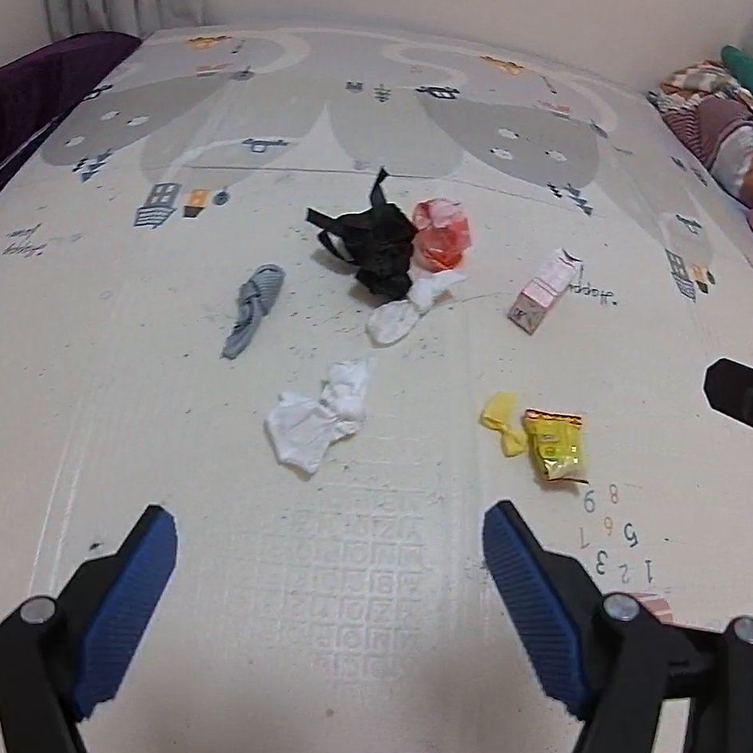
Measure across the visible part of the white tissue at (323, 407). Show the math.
True span: about 12.5 cm
Edge pixels: (276, 454), (369, 363)
Span in the image = sqrt((369 - 276)^2 + (454 - 363)^2) = 130 px
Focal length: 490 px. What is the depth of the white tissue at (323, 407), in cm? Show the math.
Depth = focal length * true span / span in the image = 490 * 12.5 / 130 = 47.1 cm
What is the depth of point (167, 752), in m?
0.298
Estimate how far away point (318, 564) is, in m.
0.395
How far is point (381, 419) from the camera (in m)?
0.469
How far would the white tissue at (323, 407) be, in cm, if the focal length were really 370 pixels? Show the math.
Depth = focal length * true span / span in the image = 370 * 12.5 / 130 = 35.6 cm
